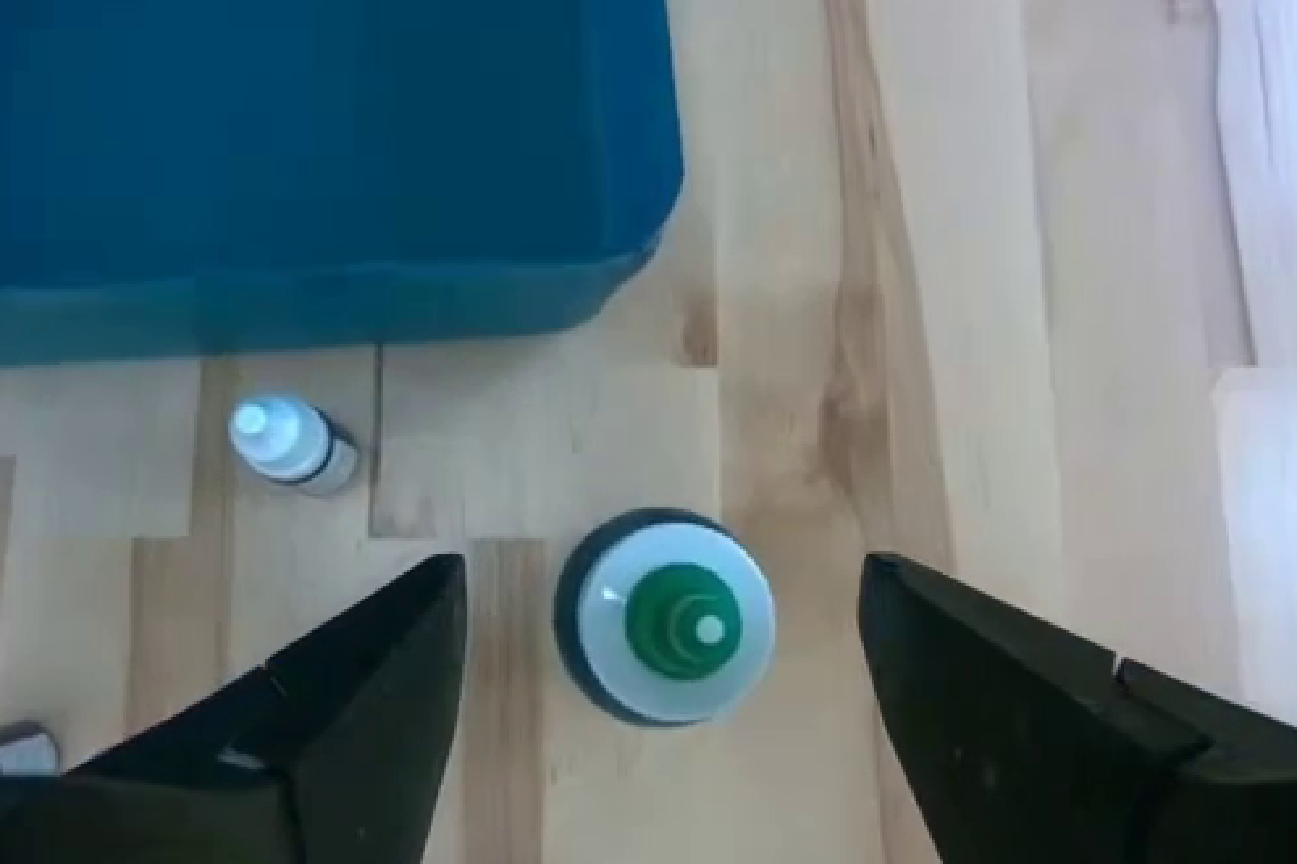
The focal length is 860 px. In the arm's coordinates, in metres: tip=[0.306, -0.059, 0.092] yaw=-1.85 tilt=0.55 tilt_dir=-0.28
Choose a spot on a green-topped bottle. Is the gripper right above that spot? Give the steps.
Green-topped bottle: pixel (668, 618)
Going straight down, the gripper lands at: (682, 603)
Offset right in the picture ~ -0.002 m
Offset up in the picture ~ -0.002 m
Picture right, in the arm's axes = (cos(yaw), sin(yaw)) = (cos(-1.85), sin(-1.85)) = (-0.276, -0.961)
Picture up, in the arm's axes = (-sin(yaw), cos(yaw)) = (0.961, -0.276)
Move = offset right * picture right + offset up * picture up = -0.002 * (-0.276, -0.961) + (-0.002) * (0.961, -0.276) = (-0.001, 0.002) m
Goal = tip + move = (0.306, -0.059) + (-0.001, 0.002) = (0.305, -0.057) m
Distance to move = sqrt((-0.001)**2 + 0.002**2) = 0.002 m
Lined up (within 0.02 m)? 0.002 < 0.02, so yes
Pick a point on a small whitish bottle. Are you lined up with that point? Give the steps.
Small whitish bottle: pixel (292, 439)
Going straight down, the gripper lands at: (682, 603)
Offset right in the picture ~ -0.073 m
Offset up in the picture ~ 0.033 m
Picture right, in the arm's axes = (cos(yaw), sin(yaw)) = (cos(-1.85), sin(-1.85)) = (-0.276, -0.961)
Picture up, in the arm's axes = (-sin(yaw), cos(yaw)) = (0.961, -0.276)
Move = offset right * picture right + offset up * picture up = -0.073 * (-0.276, -0.961) + 0.033 * (0.961, -0.276) = (0.052, 0.061) m
Goal = tip + move = (0.306, -0.059) + (0.052, 0.061) = (0.358, 0.002) m
Distance to move = sqrt(0.052**2 + 0.061**2) = 0.080 m
Lined up (within 0.02 m)? 0.080 >= 0.02, so no
